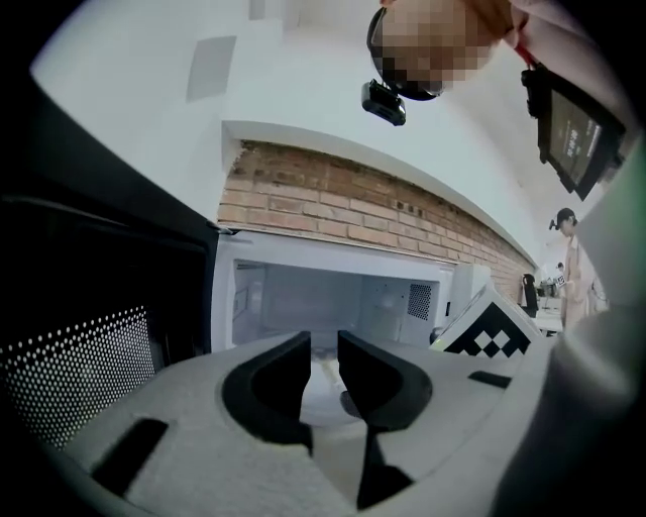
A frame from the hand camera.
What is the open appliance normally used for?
Heating food
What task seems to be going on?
A gripper is reaching into an open microwave, perhaps to put something in or take something out.
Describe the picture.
A wide-angle view past black gripper fingers shows an open white microwave in front of a brick wall section, with a person wearing a head-mounted device close by and another person in the background.
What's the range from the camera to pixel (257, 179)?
Approximately 495 mm.
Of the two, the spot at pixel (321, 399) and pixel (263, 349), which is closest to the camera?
Pixel (263, 349).
